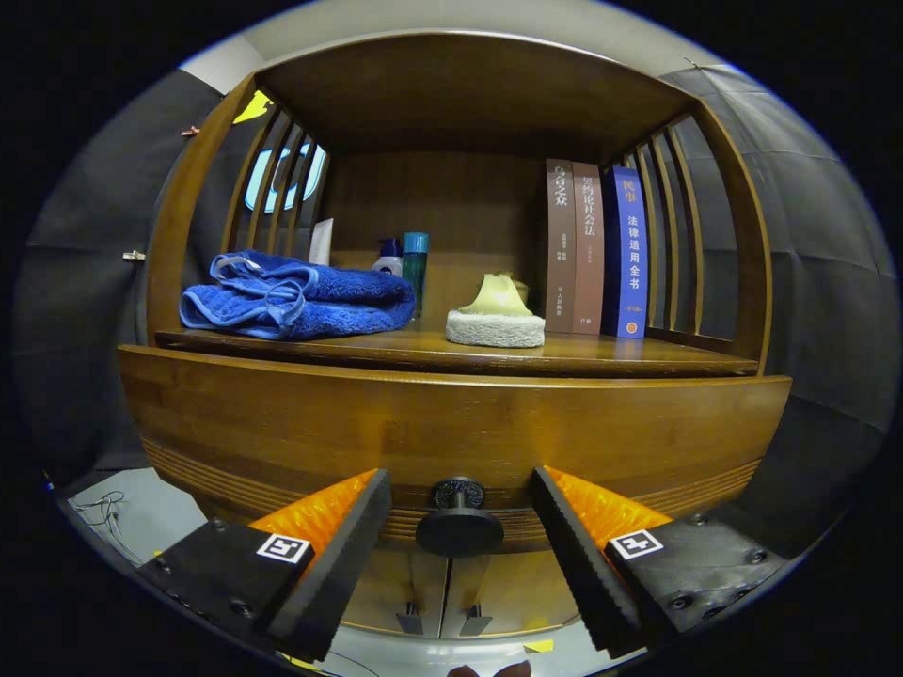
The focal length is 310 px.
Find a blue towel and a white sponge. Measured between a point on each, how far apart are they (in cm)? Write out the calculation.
Blue towel: pixel (279, 297), depth ≈ 18.3 cm
White sponge: pixel (472, 327), depth ≈ 20.1 cm
Difference across the image ≈ 13.4 cm
Depth difference = 20.1 - 18.3 = 1.8 cm
Straight-line distance = √(difference across the image² + depth difference²) = √(13.4² + 1.8²) = 13.5 cm
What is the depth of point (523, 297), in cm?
41.3
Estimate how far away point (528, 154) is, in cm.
44.2
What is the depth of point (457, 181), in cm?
46.0
